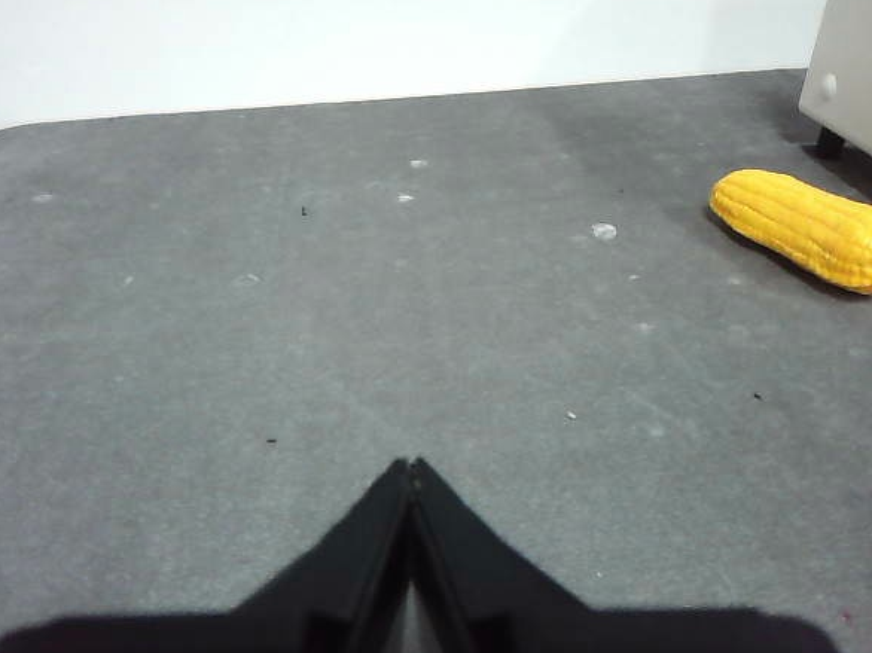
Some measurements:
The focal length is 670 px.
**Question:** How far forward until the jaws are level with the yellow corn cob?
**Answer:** Around 0.256 m

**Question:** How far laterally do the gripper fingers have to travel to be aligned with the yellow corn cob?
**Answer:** Right 0.219 m

